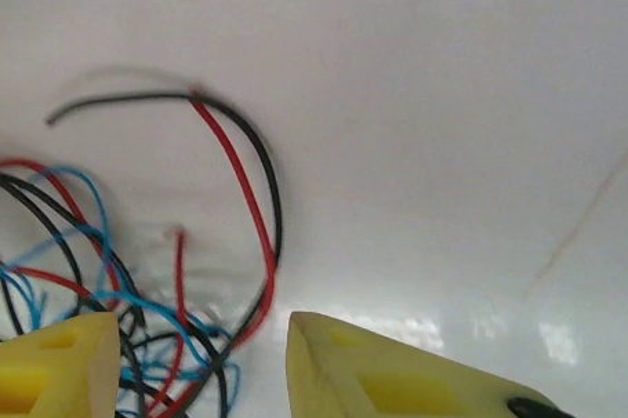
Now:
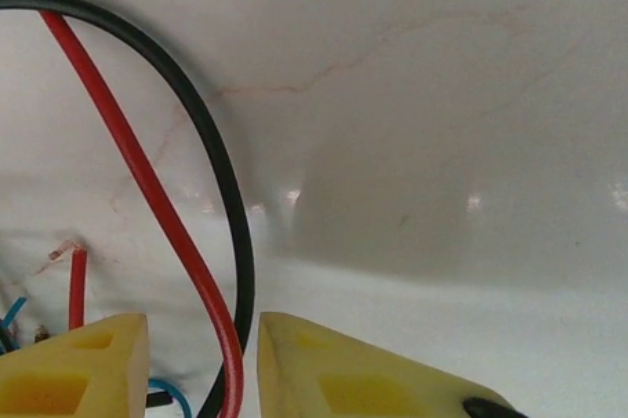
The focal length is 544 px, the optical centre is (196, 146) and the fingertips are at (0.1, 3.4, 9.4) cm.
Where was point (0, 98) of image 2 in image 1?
[157, 147]
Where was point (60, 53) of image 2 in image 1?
[198, 125]
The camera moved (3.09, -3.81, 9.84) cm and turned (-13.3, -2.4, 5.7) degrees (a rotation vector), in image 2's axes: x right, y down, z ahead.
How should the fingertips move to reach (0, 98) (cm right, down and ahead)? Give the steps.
In image 1: (157, 147)
Lens distortion: small
Without the rotation = (157, 147) rotated by (13.3, 2.4, -5.7) degrees = (173, 22)
Parallax in x = 173 - 0 = 173 px
Pixels from centre = 173 - 196 = -23 px
Depth = (focal length * move right - pixels from centre * move ahead) / parallax = (544 * 3.09 - (-23) * 9.84) / 173 = (1680.96 - (-226.32)) / 173 = 1907.28 / 173 = 11.0 cm
Right of the camera = (x - centre x) * depth / focal length = (0 - 196) * 11.0 / 544 = -4.0 cm
Down from the camera = (y - centre y) * depth / focal length = (98 - 146) * 11.0 / 544 = -1.0 cm
Offset = (right, down, depth) - fingertips = (-4.0, -1.0, 11.0) - (0.1, 3.4, 9.4) = (-4.1, -4.4, 1.6) cm
Is that point where the fingertips would close? no
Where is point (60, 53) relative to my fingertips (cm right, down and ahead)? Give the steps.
In image 1: (198, 125)
Lens distortion: small
Without the rotation = (198, 125) rotated by (13.3, 2.4, -5.7) degrees = (213, -6)
Parallax in x = 213 - 60 = 153 px
Pixels from centre = 213 - 196 = 17 px
Depth = (focal length * move right - pixels from centre * move ahead) / parallax = (544 * 3.09 - 17 * 9.84) / 153 = (1680.96 - 167.28) / 153 = 1513.68 / 153 = 9.9 cm
Right of the camera = (x - centre x) * depth / focal length = (60 - 196) * 9.9 / 544 = -2.5 cm
Down from the camera = (y - centre y) * depth / focal length = (53 - 146) * 9.9 / 544 = -1.7 cm
Offset = (right, down, depth) - fingertips = (-2.5, -1.7, 9.9) - (0.1, 3.4, 9.4) = (-2.6, -5.1, 0.5) cm
Is that point where the fingertips would close? no
